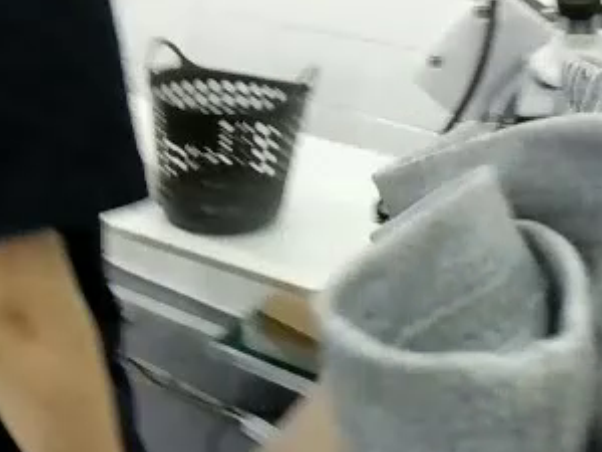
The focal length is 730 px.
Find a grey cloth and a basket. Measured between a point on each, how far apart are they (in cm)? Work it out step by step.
Grey cloth: pixel (532, 440), depth ~ 7.0 cm
Basket: pixel (225, 123), depth ~ 92.8 cm
Offset in the image plane ~ 27.0 cm
Depth offset = 92.8 - 7.0 = 85.8 cm
Straight-line distance = sqrt(offset in the image plane**2 + depth offset**2) = sqrt(27.0**2 + 85.8**2) = 89.9 cm
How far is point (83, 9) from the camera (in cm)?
36.1
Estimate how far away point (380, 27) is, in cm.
183.4
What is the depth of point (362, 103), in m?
1.909
